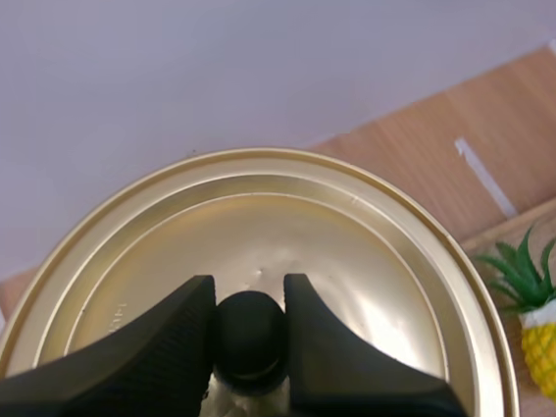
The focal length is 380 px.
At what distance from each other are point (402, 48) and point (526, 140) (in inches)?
6.88

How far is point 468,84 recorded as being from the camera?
39.6 cm

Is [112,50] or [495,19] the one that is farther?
[495,19]

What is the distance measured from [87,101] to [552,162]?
0.401 metres

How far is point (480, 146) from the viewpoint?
1.212 ft

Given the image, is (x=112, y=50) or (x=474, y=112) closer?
(x=112, y=50)

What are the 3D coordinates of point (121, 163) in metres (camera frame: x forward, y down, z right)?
(0.276, -0.032, -0.112)

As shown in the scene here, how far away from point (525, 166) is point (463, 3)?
17.1cm

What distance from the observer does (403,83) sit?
1.145 feet

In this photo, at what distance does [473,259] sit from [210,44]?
265mm

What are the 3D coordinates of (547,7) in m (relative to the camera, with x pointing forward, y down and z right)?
(0.338, -0.185, 0.248)

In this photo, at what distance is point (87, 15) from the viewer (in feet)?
0.562

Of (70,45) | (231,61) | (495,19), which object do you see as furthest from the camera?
(495,19)

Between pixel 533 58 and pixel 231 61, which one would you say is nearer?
pixel 231 61

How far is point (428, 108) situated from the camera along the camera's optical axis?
0.389 metres

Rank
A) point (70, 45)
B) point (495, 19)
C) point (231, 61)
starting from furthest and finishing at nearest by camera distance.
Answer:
1. point (495, 19)
2. point (231, 61)
3. point (70, 45)

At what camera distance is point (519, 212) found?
34.3cm

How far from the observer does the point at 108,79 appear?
207 millimetres

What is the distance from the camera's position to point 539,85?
39.0cm

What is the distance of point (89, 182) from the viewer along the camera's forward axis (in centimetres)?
28.0

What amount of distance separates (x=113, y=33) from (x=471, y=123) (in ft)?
1.106

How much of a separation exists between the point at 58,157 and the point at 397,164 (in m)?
0.283

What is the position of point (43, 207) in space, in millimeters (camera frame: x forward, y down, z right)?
(282, -1, -170)
